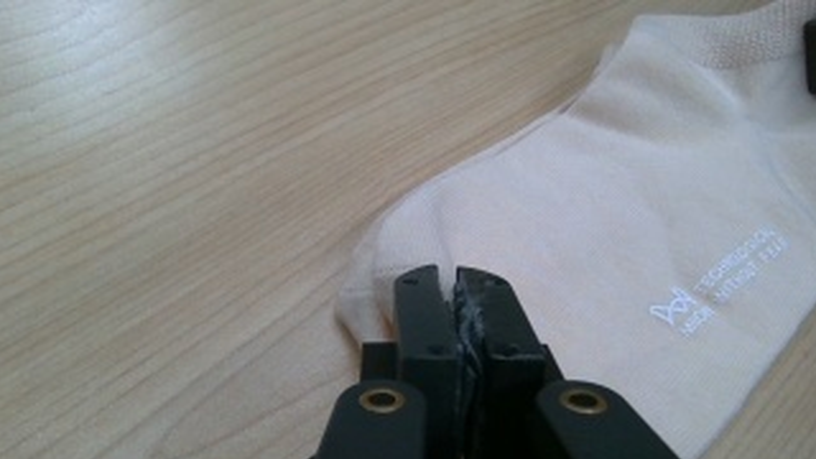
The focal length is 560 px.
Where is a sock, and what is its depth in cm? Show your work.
Pixel: (671, 210)
Edges: (540, 120), (794, 325)
Size in pixels = √((794 − 540)² + (325 − 120)²) = 326 px
Actual size ≈ 9.0 cm
Distance from the camera = focal length × actual size ÷ size in pixels = 560 × 9.0 ÷ 326 = 15.5 cm
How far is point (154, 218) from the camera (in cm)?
13.6
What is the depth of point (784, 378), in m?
0.142
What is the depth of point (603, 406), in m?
0.073
